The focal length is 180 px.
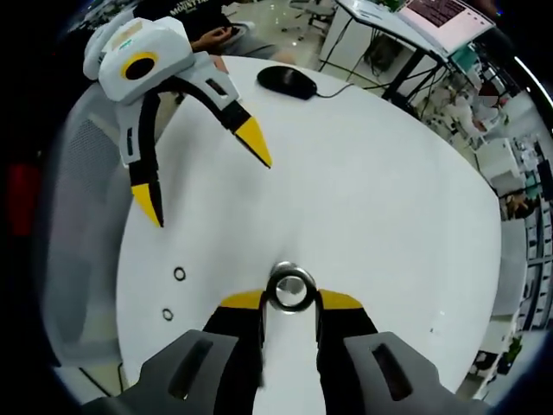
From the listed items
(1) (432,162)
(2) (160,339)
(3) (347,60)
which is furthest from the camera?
(3) (347,60)

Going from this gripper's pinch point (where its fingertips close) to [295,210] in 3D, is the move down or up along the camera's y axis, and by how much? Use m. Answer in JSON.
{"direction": "up", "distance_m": 0.062}

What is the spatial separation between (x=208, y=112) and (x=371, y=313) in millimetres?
403

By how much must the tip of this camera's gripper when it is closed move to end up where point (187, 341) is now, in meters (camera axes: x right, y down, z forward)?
(-0.041, -0.012, -0.076)

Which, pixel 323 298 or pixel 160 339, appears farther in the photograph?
pixel 160 339

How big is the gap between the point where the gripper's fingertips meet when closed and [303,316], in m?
0.113

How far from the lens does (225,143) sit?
0.792ft

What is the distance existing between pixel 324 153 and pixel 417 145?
0.792 feet

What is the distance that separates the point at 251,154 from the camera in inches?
9.55

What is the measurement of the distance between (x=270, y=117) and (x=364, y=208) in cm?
20.0

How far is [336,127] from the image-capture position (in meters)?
0.273

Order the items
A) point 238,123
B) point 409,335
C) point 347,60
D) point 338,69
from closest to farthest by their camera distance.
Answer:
1. point 238,123
2. point 409,335
3. point 347,60
4. point 338,69

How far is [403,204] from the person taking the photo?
26.3 centimetres

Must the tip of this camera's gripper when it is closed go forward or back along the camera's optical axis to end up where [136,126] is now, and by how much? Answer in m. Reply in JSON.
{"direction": "back", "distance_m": 0.020}

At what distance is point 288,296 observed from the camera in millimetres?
211

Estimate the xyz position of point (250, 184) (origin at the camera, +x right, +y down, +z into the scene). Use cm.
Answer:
(-4.3, -3.4, 23.4)

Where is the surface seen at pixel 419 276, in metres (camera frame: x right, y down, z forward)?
(0.239, 0.115, 0.241)

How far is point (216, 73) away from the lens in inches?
4.54

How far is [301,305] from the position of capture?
11.8 centimetres

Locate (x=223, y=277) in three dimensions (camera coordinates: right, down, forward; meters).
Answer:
(-0.074, 0.081, 0.206)

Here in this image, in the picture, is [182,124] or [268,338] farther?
[182,124]

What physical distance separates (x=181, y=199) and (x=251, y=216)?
0.100 metres

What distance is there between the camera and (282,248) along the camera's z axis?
0.731 feet

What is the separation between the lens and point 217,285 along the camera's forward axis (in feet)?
0.665

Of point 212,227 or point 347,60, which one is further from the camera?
point 347,60

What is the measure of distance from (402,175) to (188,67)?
34.2 cm

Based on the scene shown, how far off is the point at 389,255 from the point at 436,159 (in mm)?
283
